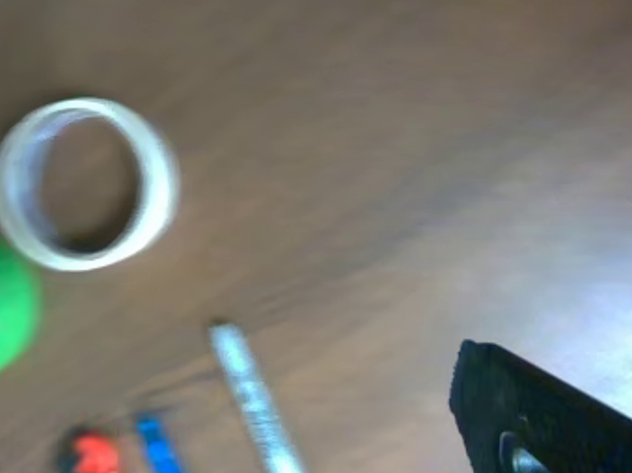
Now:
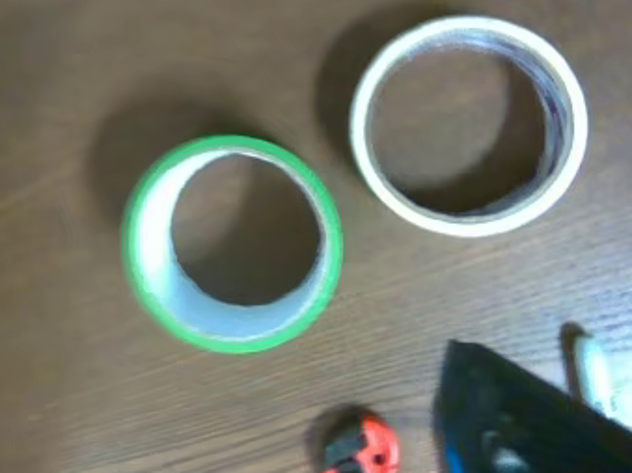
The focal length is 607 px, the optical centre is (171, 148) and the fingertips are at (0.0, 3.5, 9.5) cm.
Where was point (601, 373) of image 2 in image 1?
[239, 351]
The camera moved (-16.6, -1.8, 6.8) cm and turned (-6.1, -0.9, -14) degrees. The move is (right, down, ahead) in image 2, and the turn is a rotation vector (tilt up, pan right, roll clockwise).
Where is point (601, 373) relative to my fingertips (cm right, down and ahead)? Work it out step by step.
In image 1: (239, 351)
Lens distortion: small
Corrected for the turn = (239, 351) rotated by (6.1, 0.9, 14) degrees = (204, 293)
Parallax in x = 204 - 601 = -397 px
Pixels from centre = 204 - 171 = 33 px
Depth = (focal length * move right - pixels from centre * move ahead) / parallax = (607 * (-16.6) - 33 * 6.8) / (-397) = (-10076.2 - 224.4) / (-397) = -10300.6 / (-397) = 25.9 cm
Right of the camera: about 18.6 cm
Down from the camera: about 9.7 cm
From the fingertips = (right, down, depth) - fingertips = (18.6, 9.7, 25.9) - (0.0, 3.5, 9.5) = (18.6, 6.2, 16.4) cm
Would closing now pinch that exact spot? no
